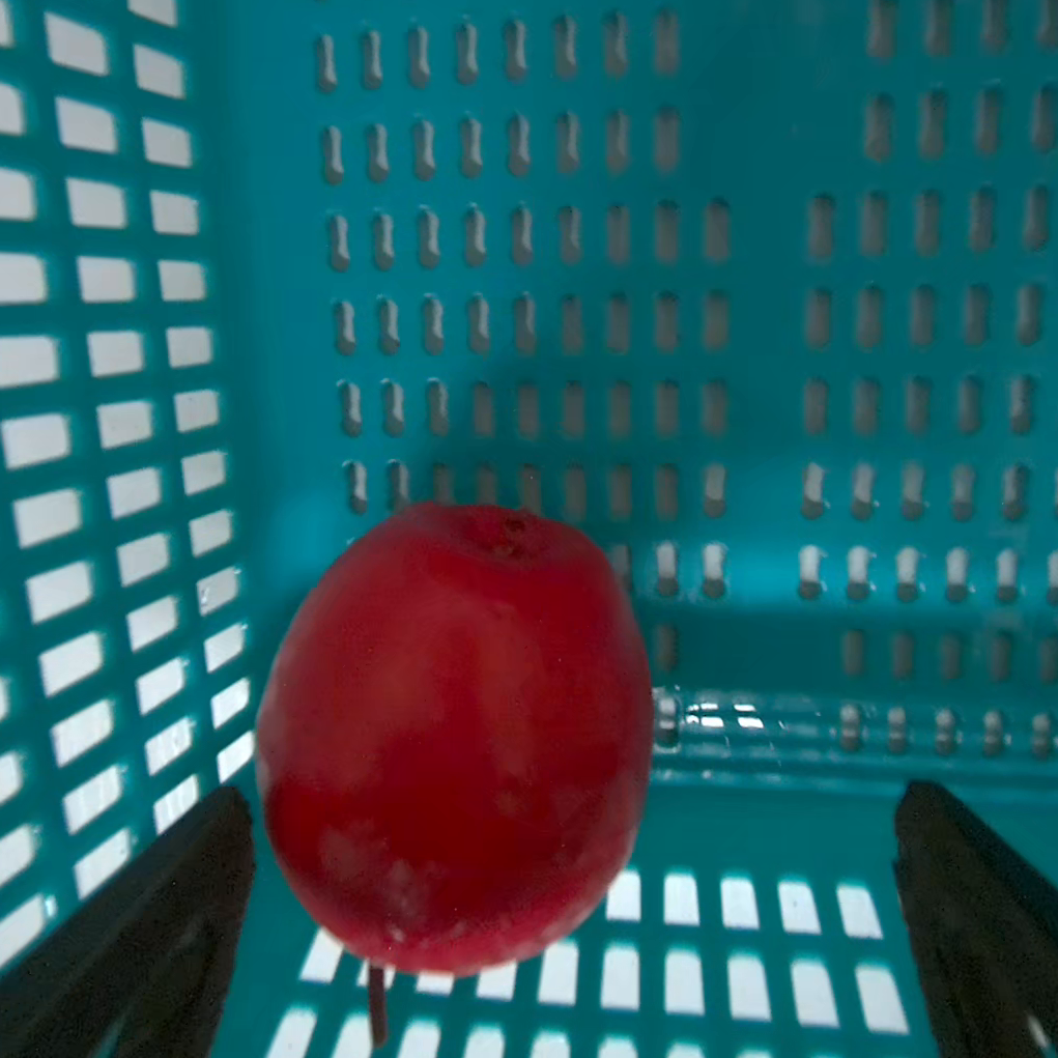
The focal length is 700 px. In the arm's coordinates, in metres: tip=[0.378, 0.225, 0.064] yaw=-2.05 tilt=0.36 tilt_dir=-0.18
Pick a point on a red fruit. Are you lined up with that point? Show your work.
Red fruit: at (459, 740)
Where the gripper would land: (567, 827)
Gap right in the picture ≈ -0.013 m
Gap up in the picture ≈ 0.015 m
Picture right, in the arm's axes = (cos(yaw), sin(yaw)) = (cos(-2.05), sin(-2.05)) = (-0.461, -0.887)
Picture up, in the arm's axes = (-sin(yaw), cos(yaw)) = (0.887, -0.461)
Move = gap right × picture right + gap up × picture up = -0.013 × (-0.461, -0.887) + 0.015 × (0.887, -0.461) = (0.019, 0.005) m
Goal = tip + move = (0.378, 0.225) + (0.019, 0.005) = (0.397, 0.230) m
Distance to move = √(0.019² + 0.005²) = 0.01965 m
Lined up (within 0.02 m)? 0.01965 < 0.02, so yes
